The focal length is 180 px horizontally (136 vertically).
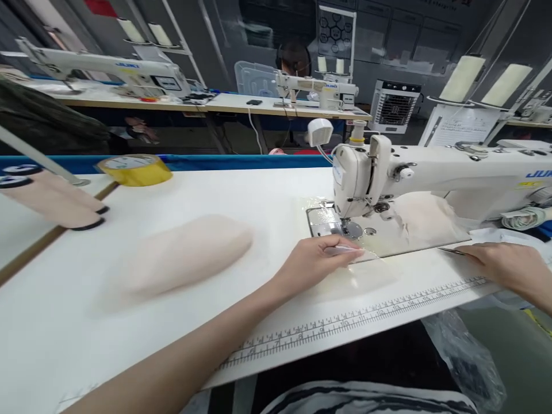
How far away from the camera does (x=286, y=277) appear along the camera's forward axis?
0.22m

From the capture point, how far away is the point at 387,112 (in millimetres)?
1845

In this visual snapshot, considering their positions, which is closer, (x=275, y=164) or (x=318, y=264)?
(x=318, y=264)

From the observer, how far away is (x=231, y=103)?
1.33m

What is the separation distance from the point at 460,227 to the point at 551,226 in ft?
0.76

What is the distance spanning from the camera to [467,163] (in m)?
0.17

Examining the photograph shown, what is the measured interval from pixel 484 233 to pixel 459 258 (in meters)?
0.12

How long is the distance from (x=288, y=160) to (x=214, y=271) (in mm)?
510

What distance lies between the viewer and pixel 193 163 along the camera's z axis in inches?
28.86

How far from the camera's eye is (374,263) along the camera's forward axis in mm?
272

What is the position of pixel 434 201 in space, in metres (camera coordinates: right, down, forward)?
(0.370, -0.020, 0.344)

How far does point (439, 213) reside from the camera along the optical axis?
1.018ft

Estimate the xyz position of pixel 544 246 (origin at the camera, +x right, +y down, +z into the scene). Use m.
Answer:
(0.535, 0.114, 0.196)

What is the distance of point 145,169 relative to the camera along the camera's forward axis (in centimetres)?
55.5

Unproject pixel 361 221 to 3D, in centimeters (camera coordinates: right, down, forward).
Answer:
(17.1, 4.1, 35.8)

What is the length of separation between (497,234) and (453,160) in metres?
0.29

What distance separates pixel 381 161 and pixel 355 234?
0.23 metres

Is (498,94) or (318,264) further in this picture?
(498,94)

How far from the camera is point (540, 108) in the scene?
100.0 centimetres

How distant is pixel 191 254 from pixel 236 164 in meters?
0.47
